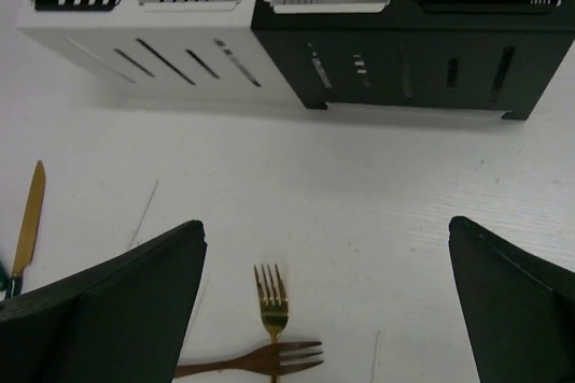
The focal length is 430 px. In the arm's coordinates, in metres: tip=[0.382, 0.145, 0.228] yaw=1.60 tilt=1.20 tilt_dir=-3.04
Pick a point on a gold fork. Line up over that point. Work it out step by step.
Gold fork: at (272, 298)
Where the gripper would land: (385, 274)
Error right in the image ≈ -0.093 m
Error up in the image ≈ -0.016 m
Image right, in the arm's axes = (cos(yaw), sin(yaw)) = (cos(1.60), sin(1.60)) = (-0.029, 1.000)
Image up, in the arm's axes = (-sin(yaw), cos(yaw)) = (-1.000, -0.029)
Move = error right × image right + error up × image up = -0.093 × (-0.029, 1.000) + (-0.016) × (-1.000, -0.029) = (0.019, -0.093) m
Goal = tip + move = (0.382, 0.145) + (0.019, -0.093) = (0.401, 0.052) m
Length of the move = √(0.019² + (-0.093)²) = 0.095 m
Lined up before moving (within 0.02 m)? 0.095 ≥ 0.02, so no
